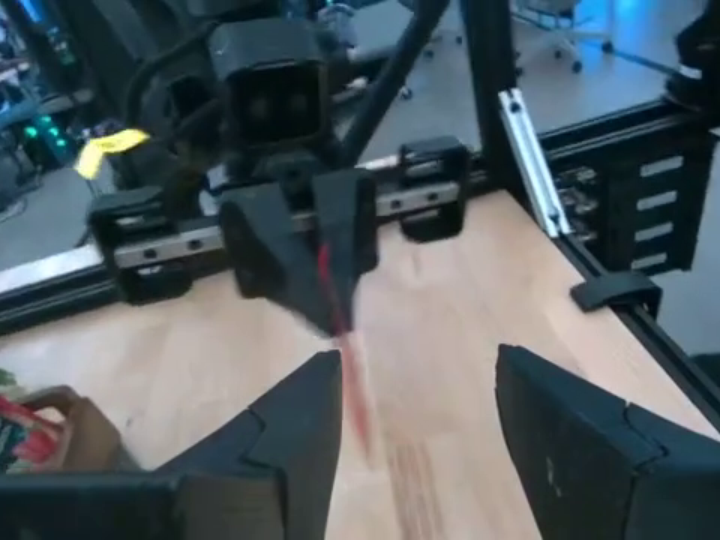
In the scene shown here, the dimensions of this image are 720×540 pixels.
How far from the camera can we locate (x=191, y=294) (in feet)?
1.729

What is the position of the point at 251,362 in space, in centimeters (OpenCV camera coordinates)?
(-9.2, 7.9, 41.4)

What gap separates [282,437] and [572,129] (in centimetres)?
57.1

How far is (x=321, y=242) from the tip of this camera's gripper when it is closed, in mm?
104

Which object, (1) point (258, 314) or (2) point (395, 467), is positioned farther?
(1) point (258, 314)

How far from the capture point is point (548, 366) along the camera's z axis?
91 mm

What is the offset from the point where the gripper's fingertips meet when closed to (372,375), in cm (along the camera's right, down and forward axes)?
(-0.3, 5.9, 25.5)

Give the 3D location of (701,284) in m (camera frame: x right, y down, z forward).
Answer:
(0.980, 0.041, 1.362)

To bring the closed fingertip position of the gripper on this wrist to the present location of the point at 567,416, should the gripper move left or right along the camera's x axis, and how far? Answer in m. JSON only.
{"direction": "right", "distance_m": 0.019}

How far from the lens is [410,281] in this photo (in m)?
0.445

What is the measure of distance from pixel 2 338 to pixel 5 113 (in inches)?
154.90

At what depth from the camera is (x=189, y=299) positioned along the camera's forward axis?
52.2cm

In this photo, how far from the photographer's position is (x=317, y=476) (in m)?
0.078

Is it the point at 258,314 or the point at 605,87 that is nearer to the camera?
the point at 258,314

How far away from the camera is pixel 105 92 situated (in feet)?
1.446

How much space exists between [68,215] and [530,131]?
3451 millimetres

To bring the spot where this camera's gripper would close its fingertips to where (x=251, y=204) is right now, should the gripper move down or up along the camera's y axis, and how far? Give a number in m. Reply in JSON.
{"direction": "up", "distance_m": 0.048}

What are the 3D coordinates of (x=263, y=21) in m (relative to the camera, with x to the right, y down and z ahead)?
(-0.044, -0.112, 0.221)

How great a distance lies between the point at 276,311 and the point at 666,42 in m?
3.475

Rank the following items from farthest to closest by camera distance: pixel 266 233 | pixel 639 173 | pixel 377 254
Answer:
pixel 639 173 → pixel 377 254 → pixel 266 233

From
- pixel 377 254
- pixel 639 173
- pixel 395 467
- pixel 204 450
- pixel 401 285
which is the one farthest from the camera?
pixel 639 173

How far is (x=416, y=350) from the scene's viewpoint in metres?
0.374

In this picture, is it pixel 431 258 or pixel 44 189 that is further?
pixel 44 189

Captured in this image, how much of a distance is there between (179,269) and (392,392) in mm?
176

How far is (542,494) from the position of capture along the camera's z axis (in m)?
0.082

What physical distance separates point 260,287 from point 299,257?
45 millimetres

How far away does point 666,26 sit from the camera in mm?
3182
